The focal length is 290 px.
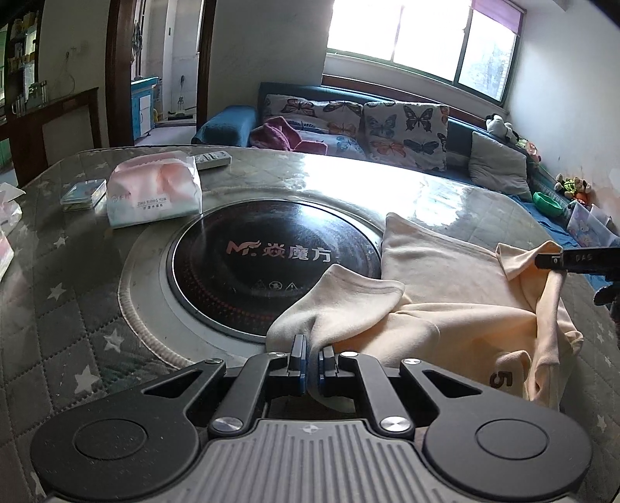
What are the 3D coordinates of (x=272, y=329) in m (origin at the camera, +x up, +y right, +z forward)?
(-0.041, -0.028, 0.202)

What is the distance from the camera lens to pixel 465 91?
2136mm

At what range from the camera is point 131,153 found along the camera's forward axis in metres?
0.50

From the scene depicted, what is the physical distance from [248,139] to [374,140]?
82.0 cm

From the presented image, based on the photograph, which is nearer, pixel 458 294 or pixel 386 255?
pixel 458 294

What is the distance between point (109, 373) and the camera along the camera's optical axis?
0.17 metres

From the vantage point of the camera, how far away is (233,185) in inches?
16.31

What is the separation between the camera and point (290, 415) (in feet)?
0.55

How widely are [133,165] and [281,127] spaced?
1294 mm

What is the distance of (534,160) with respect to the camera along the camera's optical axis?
1814 millimetres

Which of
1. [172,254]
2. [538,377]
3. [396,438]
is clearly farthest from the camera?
[172,254]

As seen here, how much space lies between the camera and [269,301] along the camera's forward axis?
0.26m

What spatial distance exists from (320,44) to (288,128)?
0.76 meters

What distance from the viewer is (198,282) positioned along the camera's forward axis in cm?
26.3

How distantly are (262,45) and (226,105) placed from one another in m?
0.49

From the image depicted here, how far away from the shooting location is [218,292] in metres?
0.26

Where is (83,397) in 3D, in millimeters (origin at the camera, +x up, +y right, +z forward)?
(-93, -169, 148)

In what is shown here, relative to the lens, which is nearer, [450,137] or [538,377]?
[538,377]

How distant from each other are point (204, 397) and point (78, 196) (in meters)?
0.42

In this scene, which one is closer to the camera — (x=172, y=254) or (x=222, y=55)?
(x=172, y=254)

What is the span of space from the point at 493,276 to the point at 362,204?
218 mm

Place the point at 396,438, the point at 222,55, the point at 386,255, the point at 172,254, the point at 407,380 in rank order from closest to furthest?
the point at 396,438 → the point at 407,380 → the point at 172,254 → the point at 386,255 → the point at 222,55

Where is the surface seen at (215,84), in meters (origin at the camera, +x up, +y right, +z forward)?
(1.268, -0.658, 1.579)
